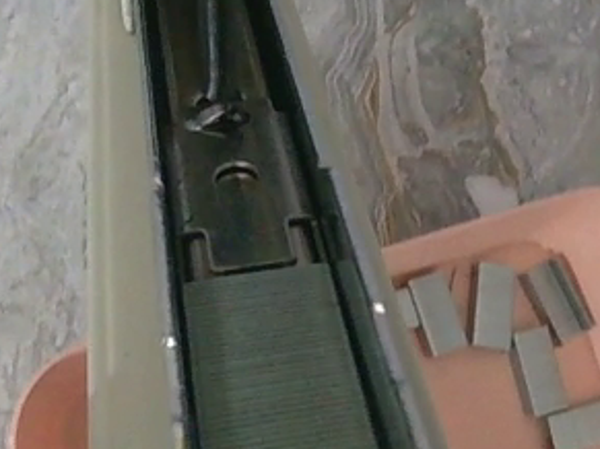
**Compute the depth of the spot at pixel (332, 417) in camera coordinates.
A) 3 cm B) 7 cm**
B) 7 cm

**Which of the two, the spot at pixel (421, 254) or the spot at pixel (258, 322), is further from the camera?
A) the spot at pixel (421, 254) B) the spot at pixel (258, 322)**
A) the spot at pixel (421, 254)

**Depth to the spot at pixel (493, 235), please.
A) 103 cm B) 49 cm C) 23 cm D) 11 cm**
C) 23 cm

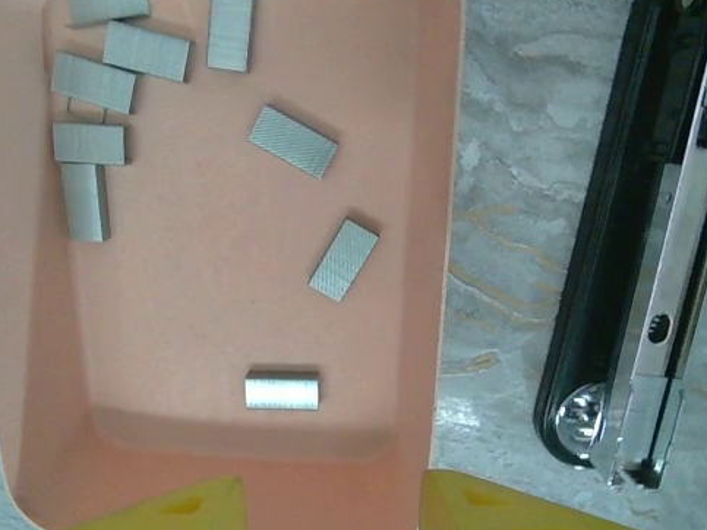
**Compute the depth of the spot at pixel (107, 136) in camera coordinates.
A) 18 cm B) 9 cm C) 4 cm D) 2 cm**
A) 18 cm

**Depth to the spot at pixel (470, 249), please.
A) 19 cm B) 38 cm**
A) 19 cm

